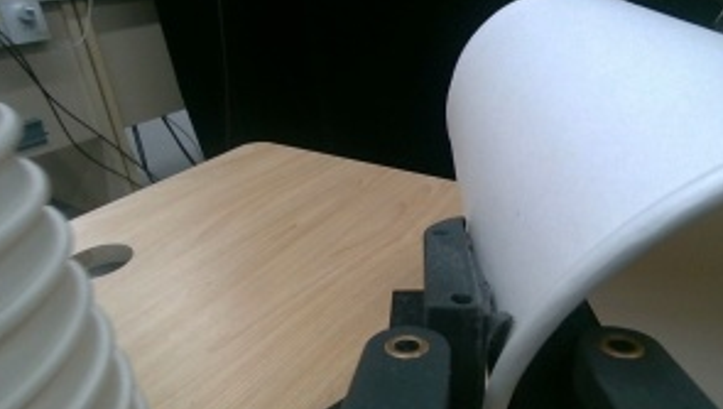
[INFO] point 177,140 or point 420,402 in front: point 420,402
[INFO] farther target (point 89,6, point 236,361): point 89,6
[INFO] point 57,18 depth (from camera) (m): 1.39
